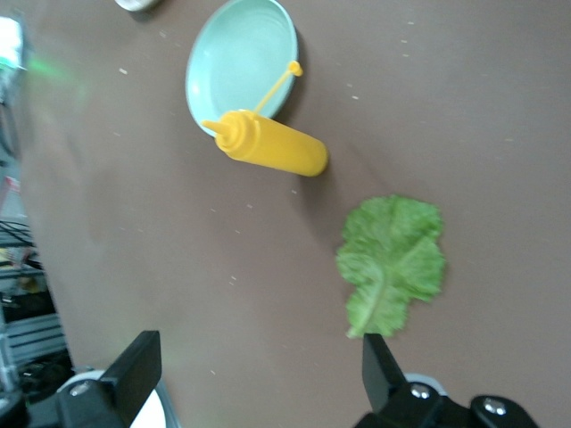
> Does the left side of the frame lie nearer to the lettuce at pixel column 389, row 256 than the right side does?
No.
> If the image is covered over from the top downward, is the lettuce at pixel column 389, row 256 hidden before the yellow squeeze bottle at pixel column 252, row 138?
No.
